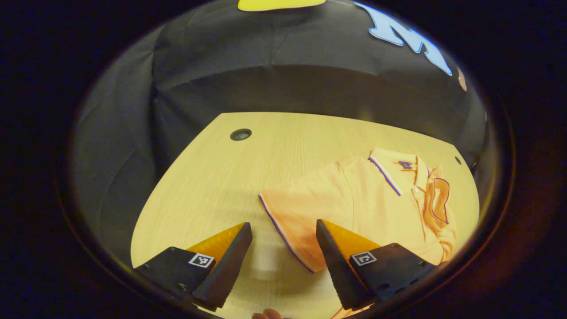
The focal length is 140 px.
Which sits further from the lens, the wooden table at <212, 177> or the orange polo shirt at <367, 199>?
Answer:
wooden table
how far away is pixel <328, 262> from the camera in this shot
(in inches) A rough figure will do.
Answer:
3
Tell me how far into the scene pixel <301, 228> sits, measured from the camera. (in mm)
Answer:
169
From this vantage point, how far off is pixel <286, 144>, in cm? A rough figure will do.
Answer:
30
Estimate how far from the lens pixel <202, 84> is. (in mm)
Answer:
378
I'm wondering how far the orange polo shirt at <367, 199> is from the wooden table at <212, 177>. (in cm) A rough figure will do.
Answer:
27
